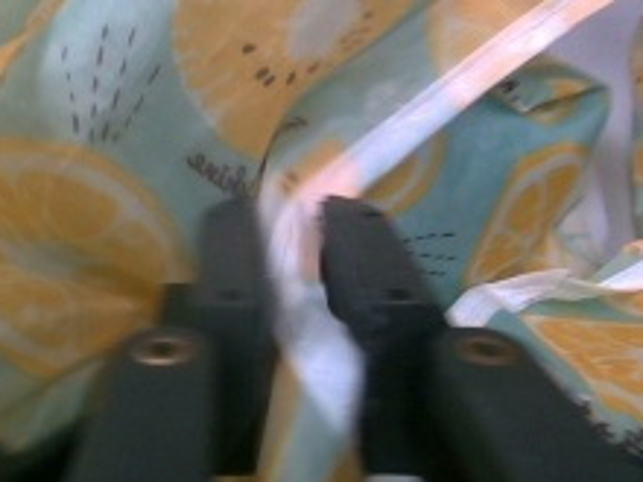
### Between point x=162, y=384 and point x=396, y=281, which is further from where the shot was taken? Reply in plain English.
For point x=396, y=281 versus point x=162, y=384, the deeper object is point x=396, y=281.

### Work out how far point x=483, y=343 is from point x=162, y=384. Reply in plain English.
The Euclidean distance from point x=483, y=343 to point x=162, y=384 measures 3.5 cm.

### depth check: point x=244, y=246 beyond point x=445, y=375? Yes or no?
yes

